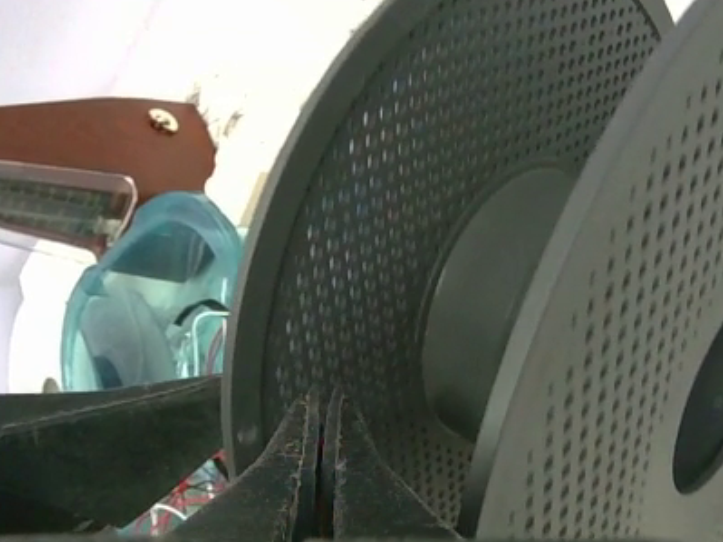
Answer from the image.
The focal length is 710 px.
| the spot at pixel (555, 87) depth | 7.0 in |
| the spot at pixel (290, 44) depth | 17.4 in |
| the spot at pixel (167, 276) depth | 20.3 in |
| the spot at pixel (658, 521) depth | 5.8 in |
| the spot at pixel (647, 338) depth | 4.7 in |
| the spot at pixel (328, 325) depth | 6.0 in |
